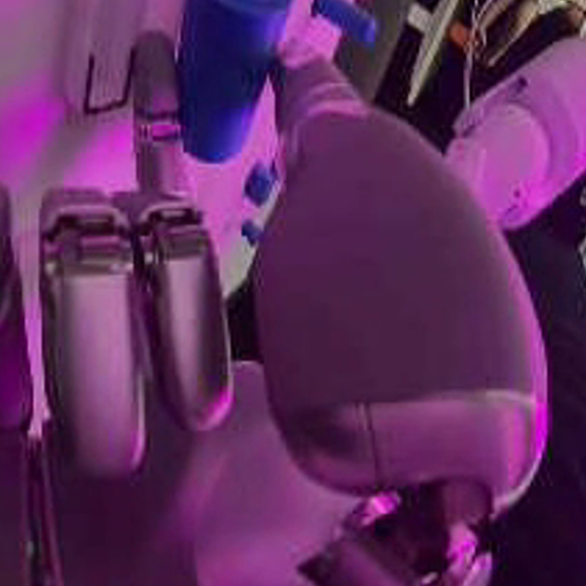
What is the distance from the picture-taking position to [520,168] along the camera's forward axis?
0.32 metres

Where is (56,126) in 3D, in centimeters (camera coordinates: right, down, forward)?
(-8.2, -4.3, 10.7)

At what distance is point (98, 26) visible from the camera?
0.287 ft

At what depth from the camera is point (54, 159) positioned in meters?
0.11

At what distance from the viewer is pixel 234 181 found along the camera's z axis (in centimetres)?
26.6

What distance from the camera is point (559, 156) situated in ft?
1.07

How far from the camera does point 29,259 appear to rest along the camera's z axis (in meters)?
0.13

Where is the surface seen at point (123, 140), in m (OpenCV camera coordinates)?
(-0.072, -0.050, 0.142)

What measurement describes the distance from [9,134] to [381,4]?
0.42 m

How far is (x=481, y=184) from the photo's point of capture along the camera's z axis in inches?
12.95

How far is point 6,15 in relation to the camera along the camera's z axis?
0.07 m

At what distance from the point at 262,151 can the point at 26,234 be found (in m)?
0.19
